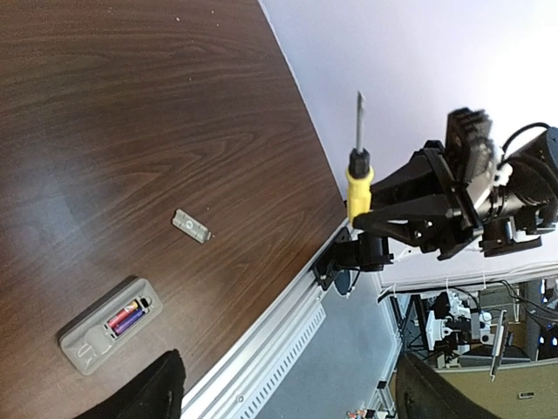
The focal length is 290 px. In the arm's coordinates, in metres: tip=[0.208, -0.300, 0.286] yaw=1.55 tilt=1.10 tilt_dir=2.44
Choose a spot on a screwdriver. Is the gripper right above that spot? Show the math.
Screwdriver: pixel (359, 170)
Spot straight below the gripper: (94, 321)
Error right in the image ≈ 0.068 m
Error up in the image ≈ 0.106 m
Image right, in the arm's axes = (cos(yaw), sin(yaw)) = (cos(1.55), sin(1.55)) = (0.021, 1.000)
Image up, in the arm's axes = (-sin(yaw), cos(yaw)) = (-1.000, 0.021)
Move = error right × image right + error up × image up = 0.068 × (0.021, 1.000) + 0.106 × (-1.000, 0.021) = (-0.105, 0.070) m
Target = tip + move = (0.208, -0.300) + (-0.105, 0.070) = (0.103, -0.230) m
Distance to move = √((-0.105)² + 0.070²) = 0.126 m
Lined up (within 0.02 m)? 0.126 ≥ 0.02, so no
